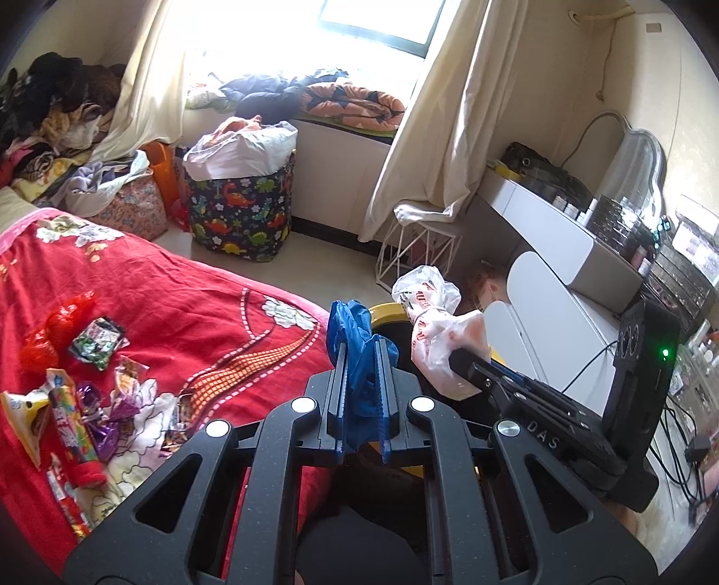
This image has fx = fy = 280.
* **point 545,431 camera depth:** 9.7 centimetres
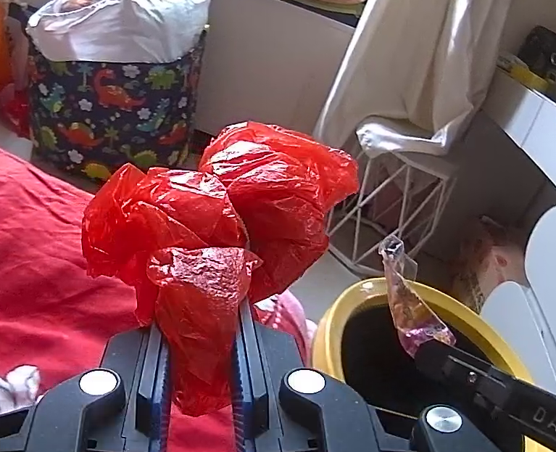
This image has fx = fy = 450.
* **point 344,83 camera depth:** 126.0 centimetres
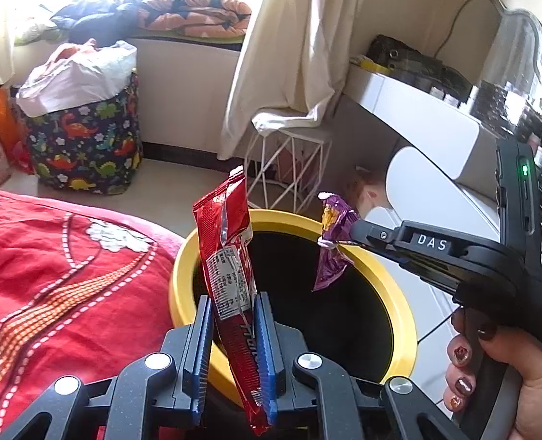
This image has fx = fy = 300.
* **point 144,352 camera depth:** 21.4 centimetres
